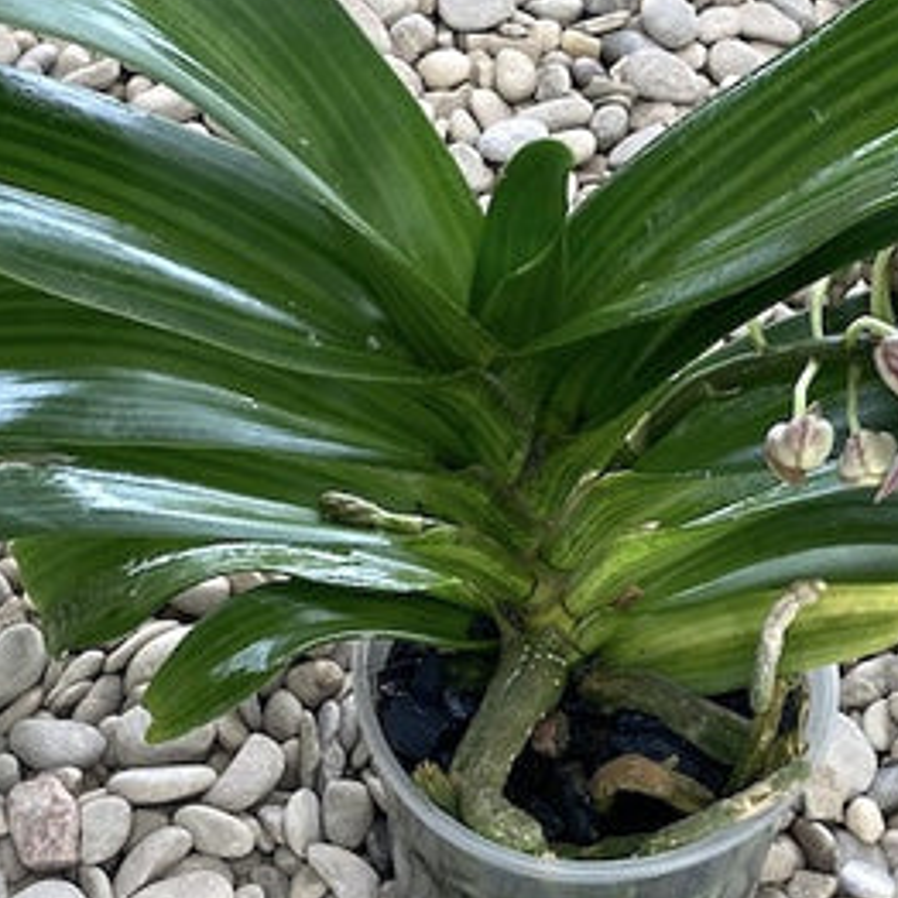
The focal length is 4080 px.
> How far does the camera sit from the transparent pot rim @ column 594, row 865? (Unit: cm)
It's roughly 110.8 cm from the lens.
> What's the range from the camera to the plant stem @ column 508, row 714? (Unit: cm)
The camera is 113.1 cm from the plant stem @ column 508, row 714.
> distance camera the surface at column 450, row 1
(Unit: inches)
I'd say 59.5 in.
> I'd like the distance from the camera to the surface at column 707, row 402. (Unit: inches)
Roughly 41.4 in from the viewpoint.
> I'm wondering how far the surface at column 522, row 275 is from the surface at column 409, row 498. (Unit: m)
~0.114 m
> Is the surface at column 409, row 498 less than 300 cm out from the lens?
Yes
